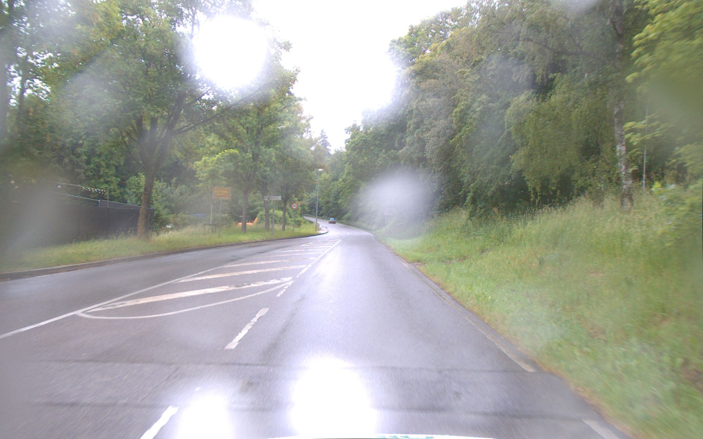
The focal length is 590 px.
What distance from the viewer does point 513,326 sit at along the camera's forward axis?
850 cm

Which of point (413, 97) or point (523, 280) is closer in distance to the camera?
point (523, 280)

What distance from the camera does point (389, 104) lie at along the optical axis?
202 ft

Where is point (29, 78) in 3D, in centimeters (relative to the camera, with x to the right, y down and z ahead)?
(-856, -342, 1545)

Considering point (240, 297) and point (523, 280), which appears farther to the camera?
point (523, 280)

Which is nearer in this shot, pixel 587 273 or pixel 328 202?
pixel 587 273

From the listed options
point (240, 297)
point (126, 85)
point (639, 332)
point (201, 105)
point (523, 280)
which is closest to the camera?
point (639, 332)

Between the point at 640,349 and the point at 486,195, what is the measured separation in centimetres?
1966

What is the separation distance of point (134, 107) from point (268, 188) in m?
33.3

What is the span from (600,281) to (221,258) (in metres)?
13.7

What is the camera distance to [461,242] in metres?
27.2

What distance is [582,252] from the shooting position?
14.3m

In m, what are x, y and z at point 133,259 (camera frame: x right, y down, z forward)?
(-7.43, 1.38, 19.59)

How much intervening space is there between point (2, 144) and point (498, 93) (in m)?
25.4

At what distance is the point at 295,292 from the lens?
11.9 meters

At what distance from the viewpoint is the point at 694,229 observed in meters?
11.2

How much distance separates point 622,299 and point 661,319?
3.96 feet

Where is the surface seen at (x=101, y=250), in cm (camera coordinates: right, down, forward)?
(-846, 110, 1955)

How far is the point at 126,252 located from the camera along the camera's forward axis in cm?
1964

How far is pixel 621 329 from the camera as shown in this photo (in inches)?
344

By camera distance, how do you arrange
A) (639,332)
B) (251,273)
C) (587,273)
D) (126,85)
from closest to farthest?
(639,332) < (587,273) < (251,273) < (126,85)

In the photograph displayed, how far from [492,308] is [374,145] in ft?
153

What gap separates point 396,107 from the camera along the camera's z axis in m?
58.3
